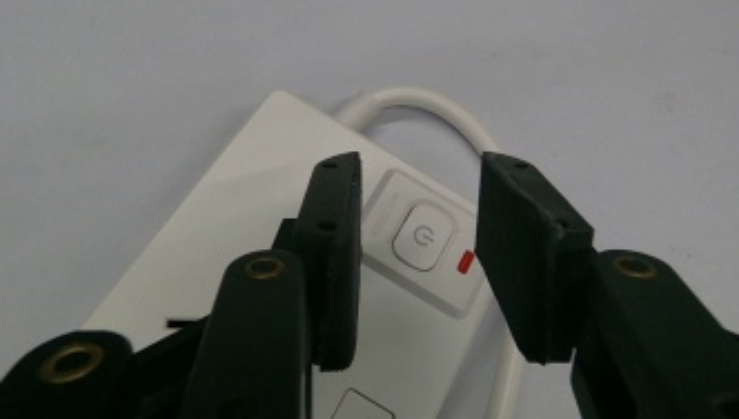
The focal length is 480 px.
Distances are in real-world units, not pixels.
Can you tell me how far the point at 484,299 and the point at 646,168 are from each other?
0.099m

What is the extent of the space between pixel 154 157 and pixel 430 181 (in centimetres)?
9.0

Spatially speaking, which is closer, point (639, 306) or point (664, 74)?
point (639, 306)

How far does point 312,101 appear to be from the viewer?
0.567ft

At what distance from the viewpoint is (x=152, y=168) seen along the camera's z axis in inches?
6.21

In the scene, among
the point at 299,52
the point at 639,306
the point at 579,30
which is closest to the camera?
the point at 639,306

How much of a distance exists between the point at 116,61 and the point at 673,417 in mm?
183

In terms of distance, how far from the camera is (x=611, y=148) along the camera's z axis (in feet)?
0.599

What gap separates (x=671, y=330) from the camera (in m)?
0.060

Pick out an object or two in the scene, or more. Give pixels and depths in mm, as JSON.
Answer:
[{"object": "small red light", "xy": [461, 264], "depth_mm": 133}, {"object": "white power strip", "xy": [250, 212], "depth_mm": 132}]

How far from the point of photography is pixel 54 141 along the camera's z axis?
156mm

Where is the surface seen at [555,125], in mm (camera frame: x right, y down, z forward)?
(72, -32, 182)

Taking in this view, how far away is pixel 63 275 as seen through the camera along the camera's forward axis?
0.145 m

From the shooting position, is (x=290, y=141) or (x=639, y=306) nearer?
(x=639, y=306)

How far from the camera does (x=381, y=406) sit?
0.121m

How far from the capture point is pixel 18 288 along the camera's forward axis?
14.2 centimetres

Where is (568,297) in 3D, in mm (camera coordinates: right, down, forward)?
(32, 14, 76)

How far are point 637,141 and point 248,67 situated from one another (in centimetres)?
15.2
